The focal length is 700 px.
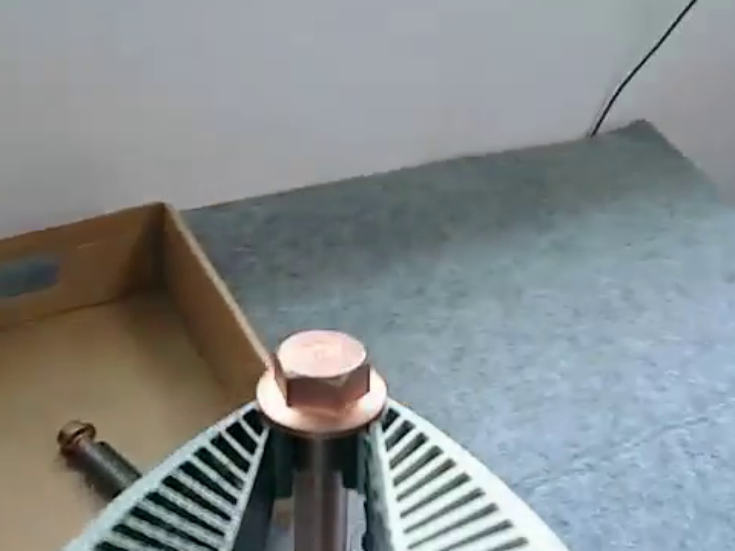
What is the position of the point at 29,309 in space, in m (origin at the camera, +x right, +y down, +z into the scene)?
(-0.191, 0.019, 0.384)

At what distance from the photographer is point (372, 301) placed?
1.405ft

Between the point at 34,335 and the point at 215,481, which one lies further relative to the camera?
the point at 34,335

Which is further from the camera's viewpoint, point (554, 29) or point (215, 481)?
point (554, 29)

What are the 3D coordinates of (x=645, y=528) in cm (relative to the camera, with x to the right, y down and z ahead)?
(13.6, 12.4, 34.7)

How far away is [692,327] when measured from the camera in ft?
1.513

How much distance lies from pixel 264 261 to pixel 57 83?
158 millimetres

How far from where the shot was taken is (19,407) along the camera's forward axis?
345 millimetres

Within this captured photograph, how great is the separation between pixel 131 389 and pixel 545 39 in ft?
1.253

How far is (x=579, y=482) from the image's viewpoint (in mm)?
358

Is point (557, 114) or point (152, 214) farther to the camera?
point (557, 114)

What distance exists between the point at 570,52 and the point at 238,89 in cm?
26.1

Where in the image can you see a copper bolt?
(315,534)

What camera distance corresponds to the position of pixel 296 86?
459 mm

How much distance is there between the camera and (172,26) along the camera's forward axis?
16.03 inches

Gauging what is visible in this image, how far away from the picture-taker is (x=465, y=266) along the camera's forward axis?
1.542 feet

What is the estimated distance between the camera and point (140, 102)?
0.424 m

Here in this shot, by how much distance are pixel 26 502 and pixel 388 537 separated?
27.9 cm
